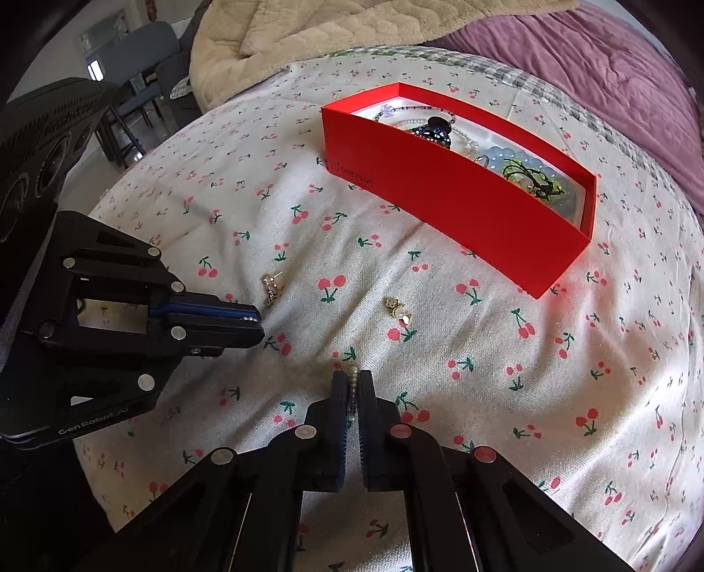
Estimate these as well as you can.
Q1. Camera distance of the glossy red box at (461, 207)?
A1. I'd say 13.3 centimetres.

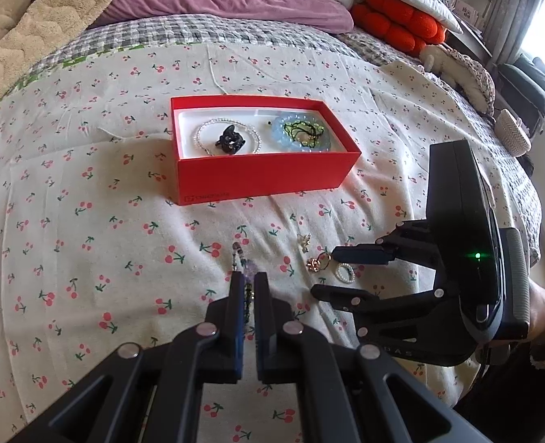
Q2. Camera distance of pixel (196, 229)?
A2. I'd say 20.7 centimetres.

